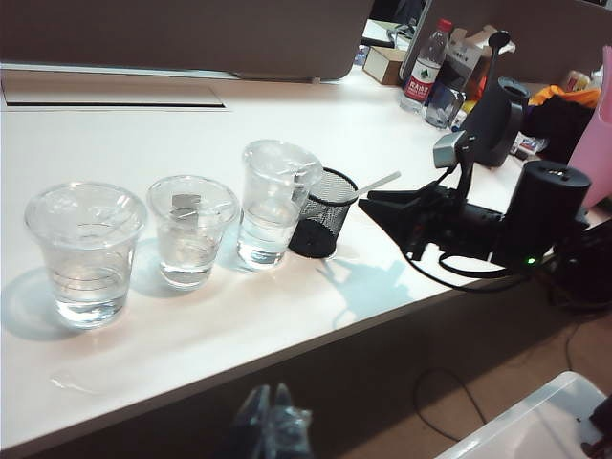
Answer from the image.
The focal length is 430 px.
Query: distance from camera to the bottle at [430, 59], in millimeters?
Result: 1173 millimeters
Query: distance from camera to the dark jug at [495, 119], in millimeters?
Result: 1006 millimeters
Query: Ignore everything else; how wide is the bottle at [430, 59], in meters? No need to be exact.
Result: 0.06 meters
